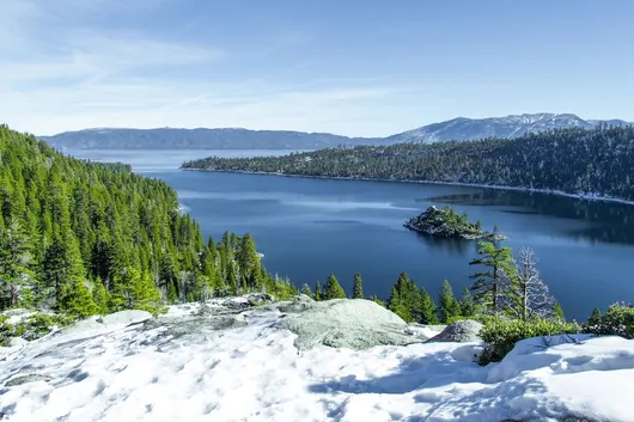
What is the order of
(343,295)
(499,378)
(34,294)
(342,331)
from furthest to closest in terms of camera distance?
(343,295) > (34,294) > (342,331) > (499,378)

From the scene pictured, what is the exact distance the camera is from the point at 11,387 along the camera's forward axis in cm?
1485

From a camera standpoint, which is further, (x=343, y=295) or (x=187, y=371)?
(x=343, y=295)

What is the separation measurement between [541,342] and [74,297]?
47.8 metres

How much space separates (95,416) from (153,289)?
175 ft

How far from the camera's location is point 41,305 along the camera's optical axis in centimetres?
6290

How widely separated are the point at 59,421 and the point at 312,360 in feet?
24.2

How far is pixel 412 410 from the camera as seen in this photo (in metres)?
10.6

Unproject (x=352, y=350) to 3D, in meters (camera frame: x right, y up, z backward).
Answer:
(1.24, -4.90, -16.09)

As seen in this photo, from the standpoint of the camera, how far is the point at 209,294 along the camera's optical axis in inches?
3157

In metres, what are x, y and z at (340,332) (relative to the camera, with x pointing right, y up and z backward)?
(0.90, -4.65, -17.54)

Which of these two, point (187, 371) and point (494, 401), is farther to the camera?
point (187, 371)

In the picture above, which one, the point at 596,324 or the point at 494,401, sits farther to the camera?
the point at 596,324

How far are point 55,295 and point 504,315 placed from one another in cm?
5836

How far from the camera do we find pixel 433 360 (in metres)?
14.0

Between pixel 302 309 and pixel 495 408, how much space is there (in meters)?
14.6

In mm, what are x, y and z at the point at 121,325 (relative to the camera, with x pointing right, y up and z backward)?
(-10727, -6322, -25538)

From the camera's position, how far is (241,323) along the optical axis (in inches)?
799

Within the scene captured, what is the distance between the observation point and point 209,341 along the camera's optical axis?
17.9 m

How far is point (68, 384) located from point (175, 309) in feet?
102

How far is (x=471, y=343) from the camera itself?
14717 mm

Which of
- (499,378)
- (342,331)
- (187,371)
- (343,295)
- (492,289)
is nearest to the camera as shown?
(499,378)

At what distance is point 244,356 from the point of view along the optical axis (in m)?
15.9
